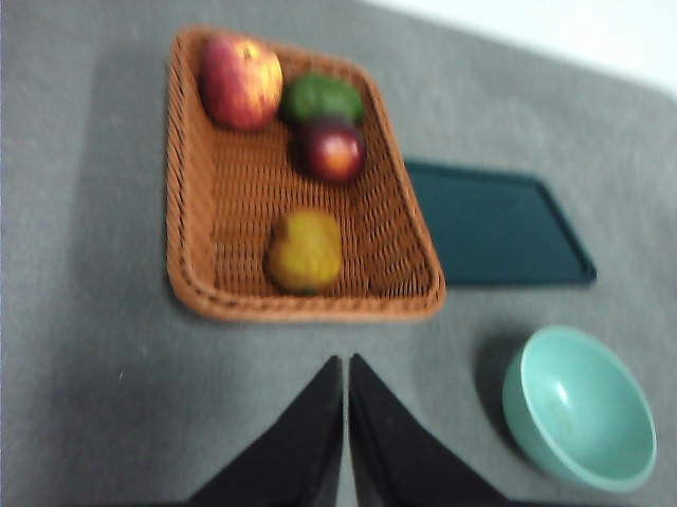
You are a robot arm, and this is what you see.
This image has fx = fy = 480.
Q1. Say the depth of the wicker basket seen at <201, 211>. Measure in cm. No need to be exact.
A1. About 35 cm.

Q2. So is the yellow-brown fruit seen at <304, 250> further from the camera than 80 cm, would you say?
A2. No.

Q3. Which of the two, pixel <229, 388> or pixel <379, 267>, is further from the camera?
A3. Pixel <379, 267>.

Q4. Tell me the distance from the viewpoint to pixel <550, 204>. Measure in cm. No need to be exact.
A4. About 59 cm.

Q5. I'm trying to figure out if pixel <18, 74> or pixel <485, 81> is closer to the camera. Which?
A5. Pixel <18, 74>.

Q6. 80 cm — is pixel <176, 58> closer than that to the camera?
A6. Yes.

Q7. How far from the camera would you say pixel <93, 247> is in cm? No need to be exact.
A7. About 34 cm.

